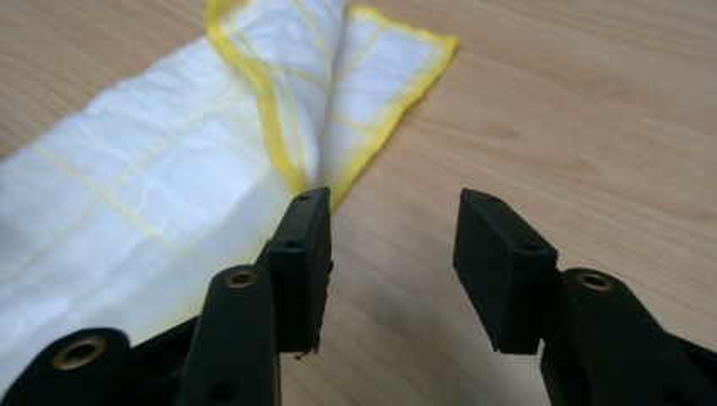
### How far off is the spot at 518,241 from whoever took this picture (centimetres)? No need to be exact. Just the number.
7

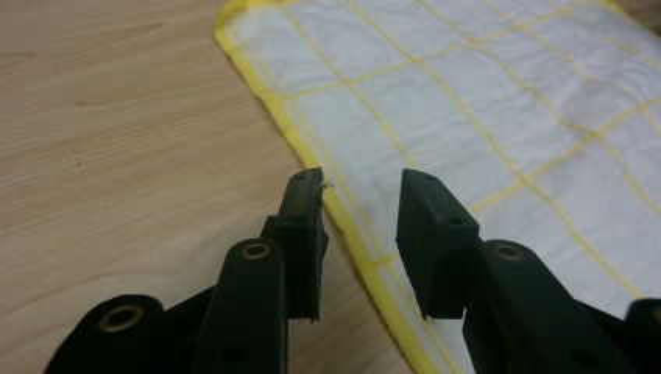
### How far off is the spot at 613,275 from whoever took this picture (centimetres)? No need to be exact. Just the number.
14

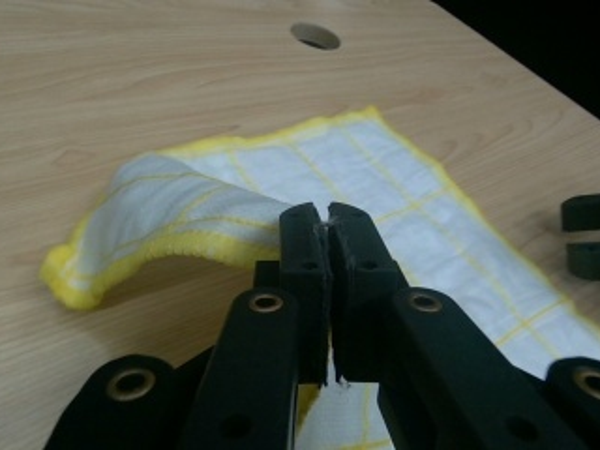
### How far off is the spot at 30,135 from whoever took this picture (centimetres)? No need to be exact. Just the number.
22

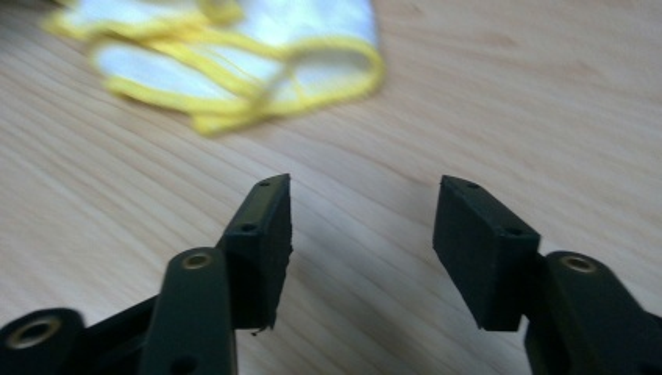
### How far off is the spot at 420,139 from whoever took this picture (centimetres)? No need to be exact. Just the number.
14

